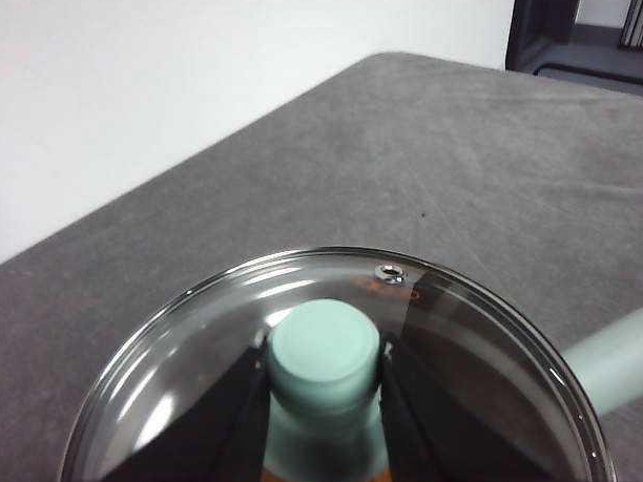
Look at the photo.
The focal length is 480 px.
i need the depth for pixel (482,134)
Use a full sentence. The z-distance from the camera to pixel (482,134) is 22.3 inches.
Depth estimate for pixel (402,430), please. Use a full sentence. Measured from the camera, pixel (402,430) is 3.4 inches away.
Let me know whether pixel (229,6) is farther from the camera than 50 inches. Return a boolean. false
